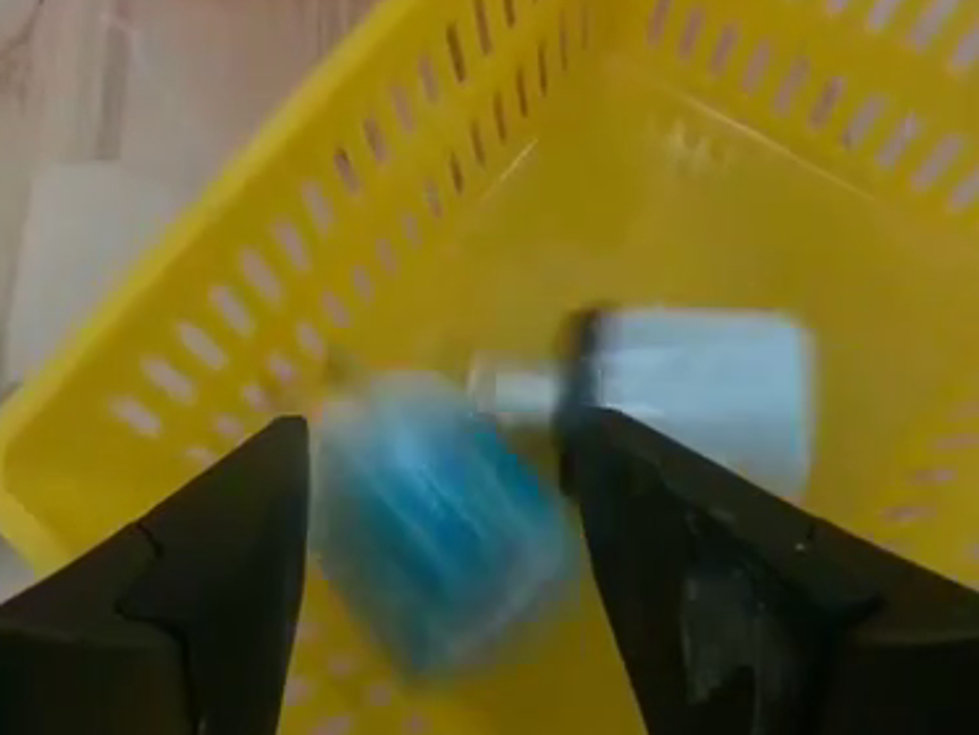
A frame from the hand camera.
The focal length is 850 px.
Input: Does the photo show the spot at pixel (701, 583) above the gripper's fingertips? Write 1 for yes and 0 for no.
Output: 0
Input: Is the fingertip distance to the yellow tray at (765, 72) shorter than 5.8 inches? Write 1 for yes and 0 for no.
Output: 1
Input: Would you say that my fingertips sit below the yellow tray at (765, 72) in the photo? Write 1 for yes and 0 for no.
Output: 1
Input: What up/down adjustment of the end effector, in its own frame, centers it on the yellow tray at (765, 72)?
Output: 1.7 inches up
